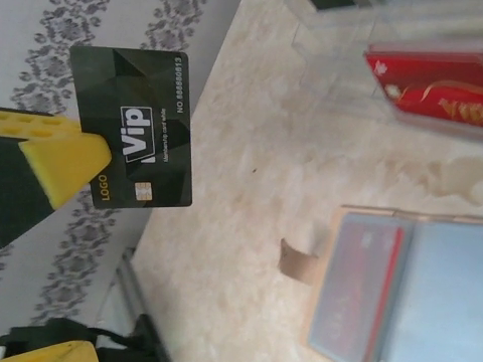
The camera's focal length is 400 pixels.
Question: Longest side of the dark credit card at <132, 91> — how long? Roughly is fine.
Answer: 83 millimetres

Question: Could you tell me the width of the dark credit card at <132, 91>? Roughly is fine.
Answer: 53 millimetres

